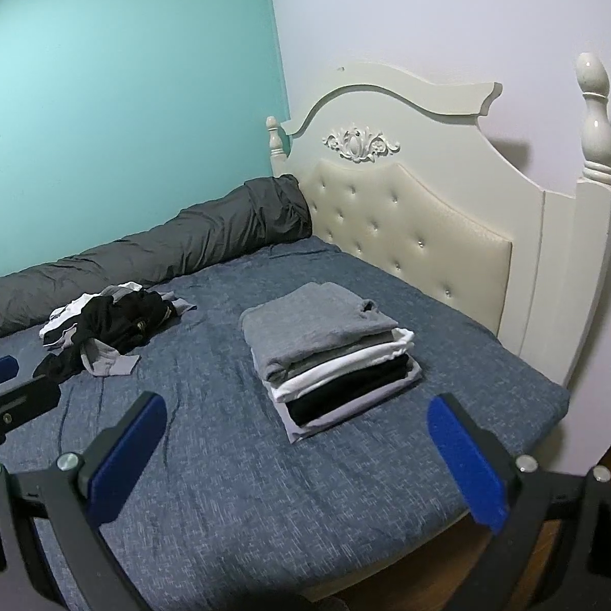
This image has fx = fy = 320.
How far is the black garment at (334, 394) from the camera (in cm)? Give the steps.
True size ~ 20.3 cm
Edges: (290, 415), (408, 360)
Apparent size = sqrt((408 - 290)**2 + (415 - 360)**2) = 130 px
Distance from the camera = focal length * true size / apparent size = 320 * 20.3 / 130 = 50.0 cm
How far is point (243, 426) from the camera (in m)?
0.510
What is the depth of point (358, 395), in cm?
47.2
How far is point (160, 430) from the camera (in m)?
0.101
